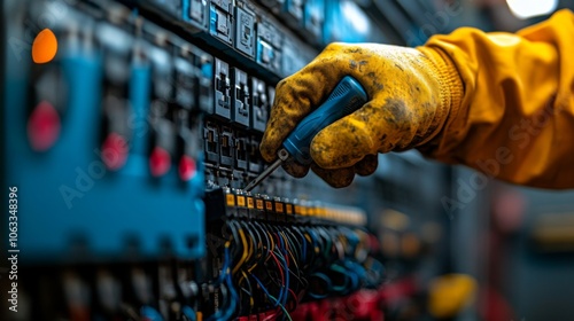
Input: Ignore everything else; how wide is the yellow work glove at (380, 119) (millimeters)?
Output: 103
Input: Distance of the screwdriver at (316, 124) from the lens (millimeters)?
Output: 763
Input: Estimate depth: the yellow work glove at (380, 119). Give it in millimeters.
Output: 749
